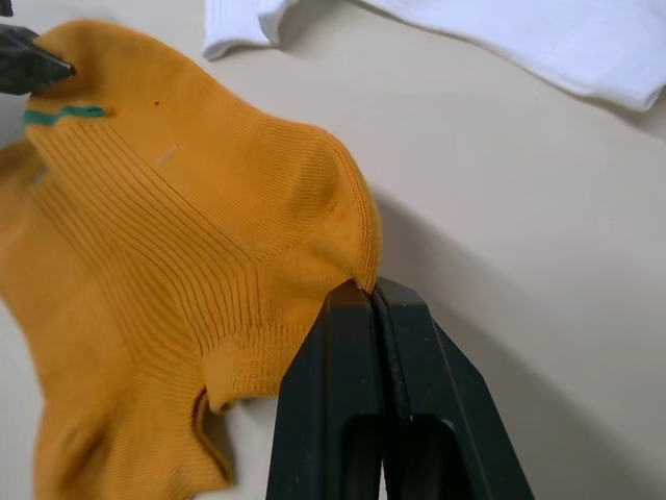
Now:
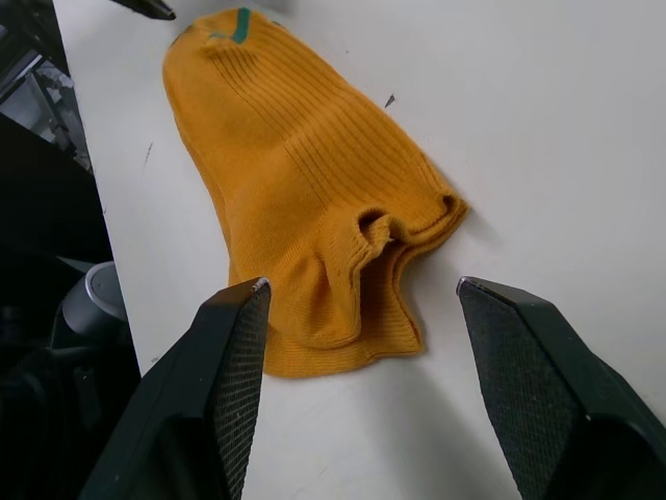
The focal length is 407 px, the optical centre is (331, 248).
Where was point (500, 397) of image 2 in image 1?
on the gripper
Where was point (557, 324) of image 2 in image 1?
on the gripper
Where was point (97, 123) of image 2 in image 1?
out of view
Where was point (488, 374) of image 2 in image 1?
on the gripper
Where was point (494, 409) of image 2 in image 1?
on the gripper
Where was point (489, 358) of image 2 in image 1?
on the gripper
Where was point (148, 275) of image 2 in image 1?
out of view
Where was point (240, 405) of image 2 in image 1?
on the gripper
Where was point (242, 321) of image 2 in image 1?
on the gripper
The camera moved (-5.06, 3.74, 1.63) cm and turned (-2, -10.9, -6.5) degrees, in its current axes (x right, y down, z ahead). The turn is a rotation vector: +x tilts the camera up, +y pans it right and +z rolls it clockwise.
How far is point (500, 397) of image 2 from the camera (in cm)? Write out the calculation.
In image 1: it moves with the camera, so can't triangulate
Depth ≈ 8.1 cm
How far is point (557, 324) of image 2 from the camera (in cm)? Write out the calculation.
In image 1: it moves with the camera, so can't triangulate
Depth ≈ 7.0 cm
